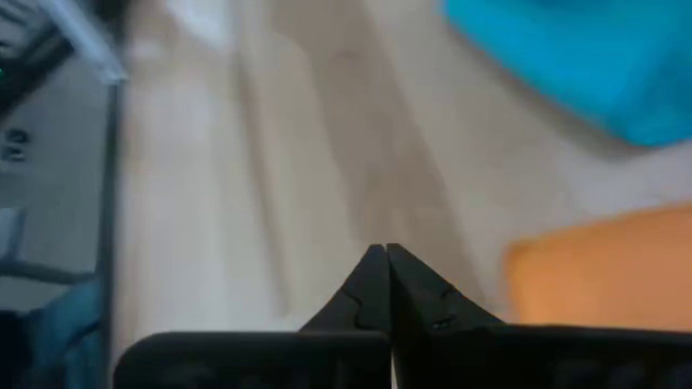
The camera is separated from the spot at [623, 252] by 0.122 m.
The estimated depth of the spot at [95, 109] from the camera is 0.350 m.
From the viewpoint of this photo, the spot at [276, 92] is 0.230 m away.
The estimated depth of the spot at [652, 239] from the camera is 0.119 m.
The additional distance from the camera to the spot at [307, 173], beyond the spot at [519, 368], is 0.162 m.
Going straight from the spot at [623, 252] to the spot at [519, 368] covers 0.115 m.
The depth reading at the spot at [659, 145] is 0.125 m.
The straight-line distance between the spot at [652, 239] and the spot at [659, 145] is 0.034 m.
